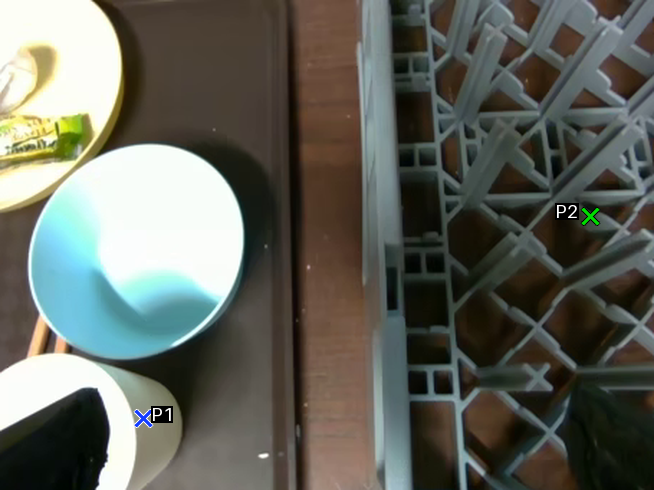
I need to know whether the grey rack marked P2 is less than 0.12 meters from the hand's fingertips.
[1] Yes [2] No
2
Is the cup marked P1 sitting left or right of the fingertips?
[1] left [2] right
1
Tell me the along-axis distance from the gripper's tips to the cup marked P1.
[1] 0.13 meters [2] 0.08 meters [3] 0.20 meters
2
